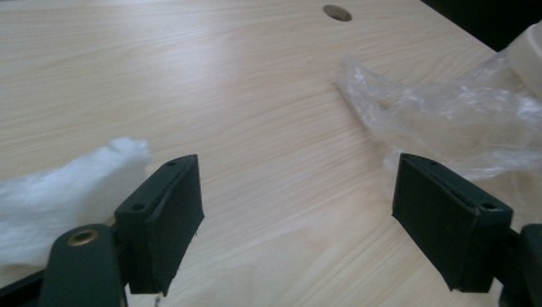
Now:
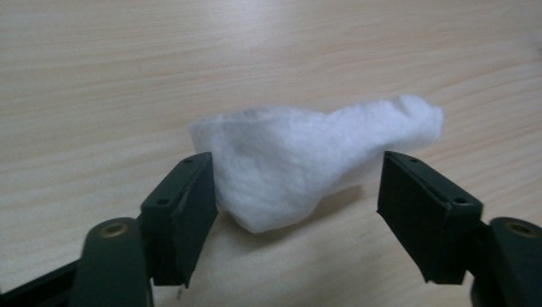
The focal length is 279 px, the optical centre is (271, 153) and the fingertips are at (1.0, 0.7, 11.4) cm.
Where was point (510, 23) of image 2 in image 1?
[312, 67]
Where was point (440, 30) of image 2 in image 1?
[252, 78]
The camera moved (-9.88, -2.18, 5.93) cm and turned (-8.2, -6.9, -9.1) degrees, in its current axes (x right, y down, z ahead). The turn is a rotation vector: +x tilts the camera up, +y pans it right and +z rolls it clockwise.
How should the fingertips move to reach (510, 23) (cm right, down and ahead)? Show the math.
Match in image 1: (312, 67)
Lens distortion: small
Without the rotation = (312, 67) rotated by (8.2, 6.9, 9.1) degrees = (368, 29)
Shift in x = 368 - 510 = -142 px
Pixels from centre = 368 - 271 = 97 px
Depth = (focal length × move right - pixels from centre × move ahead) / shift = (279 × (-9.88) - 97 × 5.93) / (-142) = (-2756.52 - 575.21) / (-142) = -3331.73 / (-142) = 23.5 cm
Right of the camera ≈ 20.4 cm
Down from the camera ≈ -11.1 cm
Offset = (right, down, depth) - fingertips = (20.4, -11.1, 23.5) - (1.0, 0.7, 11.4) = (19.4, -11.8, 12.1) cm
Between the fingers? no
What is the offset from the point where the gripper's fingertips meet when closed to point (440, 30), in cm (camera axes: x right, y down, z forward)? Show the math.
Match in image 1: (252, 78)
Lens distortion: small
Without the rotation = (252, 78) rotated by (8.2, 6.9, 9.1) degrees = (301, 34)
Shift in x = 301 - 440 = -139 px
Pixels from centre = 301 - 271 = 30 px
Depth = (focal length × move right - pixels from centre × move ahead) / shift = (279 × (-9.88) - 30 × 5.93) / (-139) = (-2756.52 - 177.9) / (-139) = -2934.42 / (-139) = 21.1 cm
Right of the camera ≈ 12.9 cm
Down from the camera ≈ -9.5 cm
Offset = (right, down, depth) - fingertips = (12.9, -9.5, 21.1) - (1.0, 0.7, 11.4) = (11.9, -10.2, 9.7) cm
Between the fingers? no
